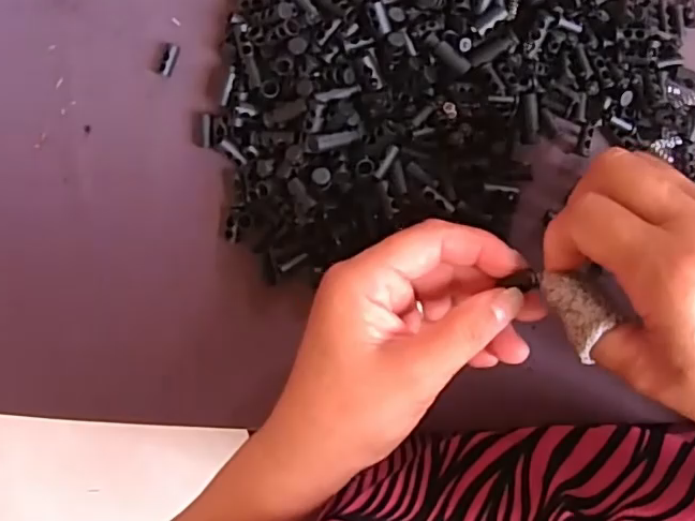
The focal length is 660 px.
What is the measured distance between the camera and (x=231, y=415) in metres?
0.365

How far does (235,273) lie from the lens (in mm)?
354

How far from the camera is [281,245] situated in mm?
337

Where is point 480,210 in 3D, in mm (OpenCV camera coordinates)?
(64, -25, 313)

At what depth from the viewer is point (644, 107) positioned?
0.287 metres

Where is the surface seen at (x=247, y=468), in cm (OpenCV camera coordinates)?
(-4.5, 9.1, 27.7)

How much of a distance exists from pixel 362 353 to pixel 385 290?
0.091ft

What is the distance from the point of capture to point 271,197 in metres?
0.327

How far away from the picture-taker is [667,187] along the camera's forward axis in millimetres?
217

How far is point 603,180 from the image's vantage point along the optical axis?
231 millimetres

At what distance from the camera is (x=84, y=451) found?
1.053 meters

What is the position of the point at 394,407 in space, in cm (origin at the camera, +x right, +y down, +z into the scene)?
(1.8, 5.7, 25.4)

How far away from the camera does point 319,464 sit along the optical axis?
25.8cm
